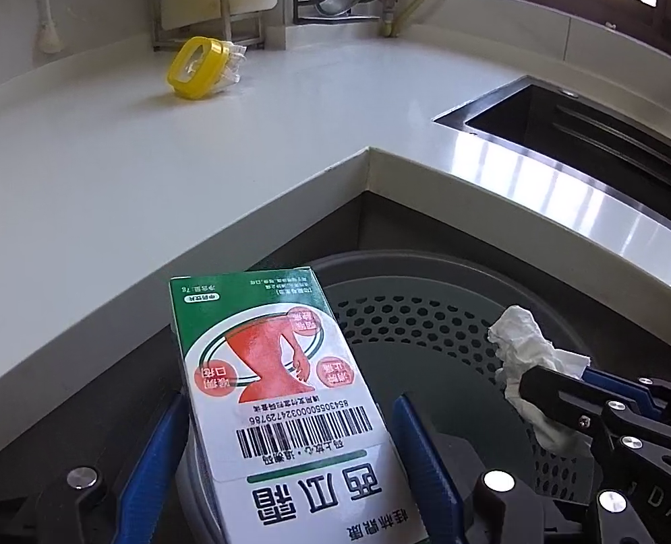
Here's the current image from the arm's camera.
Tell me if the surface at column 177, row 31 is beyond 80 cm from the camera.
nope
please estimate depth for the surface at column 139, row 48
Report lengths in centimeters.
62.3
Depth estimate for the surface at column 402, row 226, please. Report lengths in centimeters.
32.6
